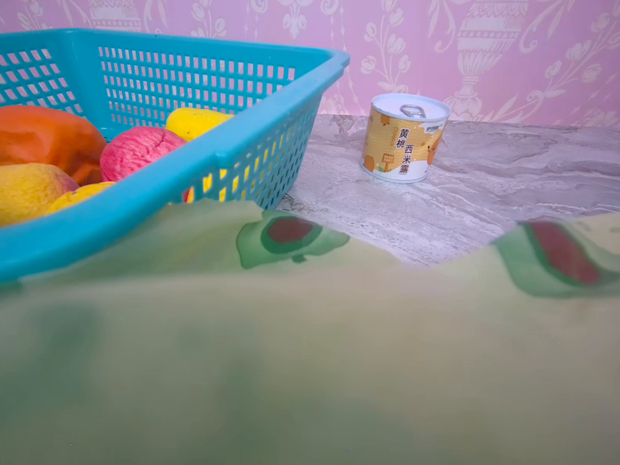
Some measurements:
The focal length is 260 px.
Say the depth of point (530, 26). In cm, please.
37.5 centimetres

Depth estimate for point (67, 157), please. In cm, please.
20.3 centimetres

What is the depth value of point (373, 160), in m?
0.277 metres

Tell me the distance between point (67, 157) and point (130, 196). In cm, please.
22.2 centimetres

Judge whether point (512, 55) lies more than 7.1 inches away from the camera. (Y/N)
Y

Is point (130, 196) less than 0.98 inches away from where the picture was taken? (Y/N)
N

